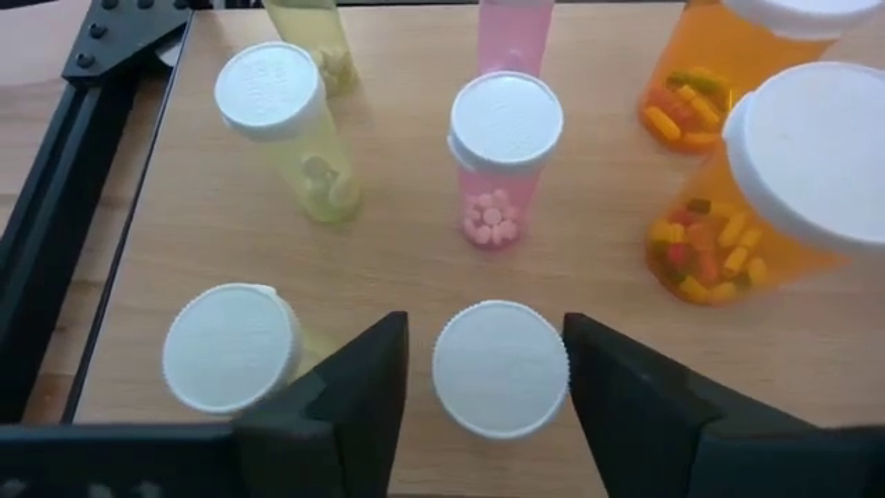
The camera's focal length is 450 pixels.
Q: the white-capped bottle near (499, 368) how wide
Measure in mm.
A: It measures about 27 millimetres.
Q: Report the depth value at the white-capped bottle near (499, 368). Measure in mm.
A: I'd say 87 millimetres.
